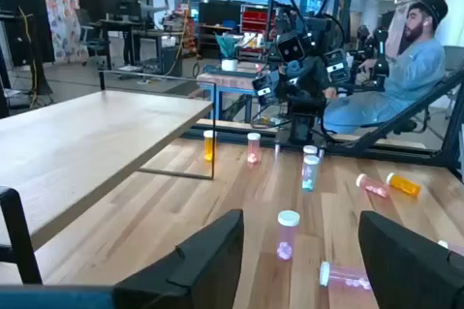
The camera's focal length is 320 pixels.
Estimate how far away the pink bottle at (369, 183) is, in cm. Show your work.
Actual size ≈ 6.1 cm
Edge pixels: (358, 179), (388, 192)
Size in the image = sqrt((388 - 358)^2 + (192 - 179)^2) = 33 px
Depth = focal length * actual size / size in the image = 320 * 6.1 / 33 = 59.2 cm
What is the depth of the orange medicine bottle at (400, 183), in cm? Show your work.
Actual size ≈ 6.4 cm
Edge pixels: (388, 177), (419, 193)
Size in the image = sqrt((419 - 388)^2 + (193 - 177)^2) = 35 px
Depth = focal length * actual size / size in the image = 320 * 6.4 / 35 = 58.5 cm
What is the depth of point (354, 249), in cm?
43.3
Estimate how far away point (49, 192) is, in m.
0.227
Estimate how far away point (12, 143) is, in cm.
29.8
